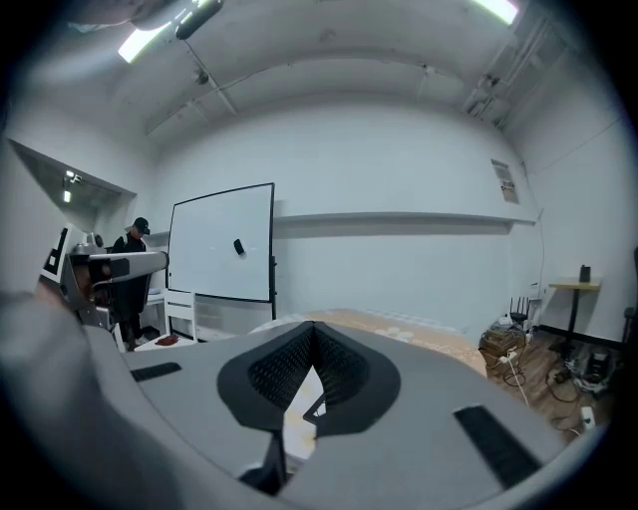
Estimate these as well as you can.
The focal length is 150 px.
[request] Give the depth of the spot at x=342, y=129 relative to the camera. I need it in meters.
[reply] 1.143
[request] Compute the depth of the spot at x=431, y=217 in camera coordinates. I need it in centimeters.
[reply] 110.0
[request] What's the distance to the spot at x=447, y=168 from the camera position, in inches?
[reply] 39.5
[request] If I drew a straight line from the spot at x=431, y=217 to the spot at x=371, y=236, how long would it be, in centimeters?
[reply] 56.6
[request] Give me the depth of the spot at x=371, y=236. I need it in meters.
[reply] 1.173
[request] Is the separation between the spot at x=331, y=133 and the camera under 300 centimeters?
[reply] yes
